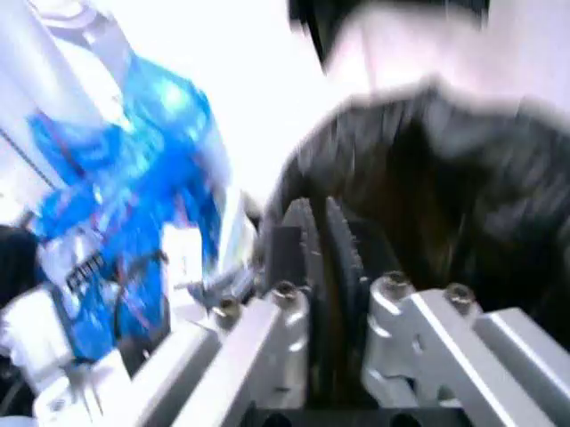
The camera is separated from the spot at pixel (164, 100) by 62.6 cm.
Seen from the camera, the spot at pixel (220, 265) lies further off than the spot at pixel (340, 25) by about 28.4 cm.
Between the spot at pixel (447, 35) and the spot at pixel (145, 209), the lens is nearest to the spot at pixel (447, 35).
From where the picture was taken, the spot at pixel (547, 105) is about 38.1 cm away.
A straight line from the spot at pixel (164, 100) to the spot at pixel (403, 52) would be 48.2 cm long.
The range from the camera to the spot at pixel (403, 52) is 42.0 cm.
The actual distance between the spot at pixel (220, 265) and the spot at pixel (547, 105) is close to 61.8 cm.
